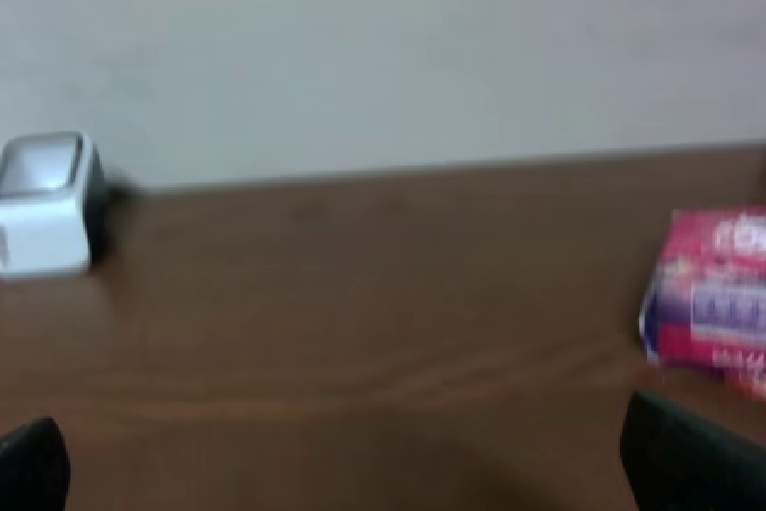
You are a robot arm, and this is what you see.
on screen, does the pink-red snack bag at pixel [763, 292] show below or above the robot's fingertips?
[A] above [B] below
[A]
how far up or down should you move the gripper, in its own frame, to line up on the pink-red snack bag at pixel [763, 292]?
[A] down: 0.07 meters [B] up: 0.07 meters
[A]
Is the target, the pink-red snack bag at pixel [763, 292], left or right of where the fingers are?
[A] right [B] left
[A]
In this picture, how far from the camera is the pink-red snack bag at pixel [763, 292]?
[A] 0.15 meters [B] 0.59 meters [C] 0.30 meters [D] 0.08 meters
[C]
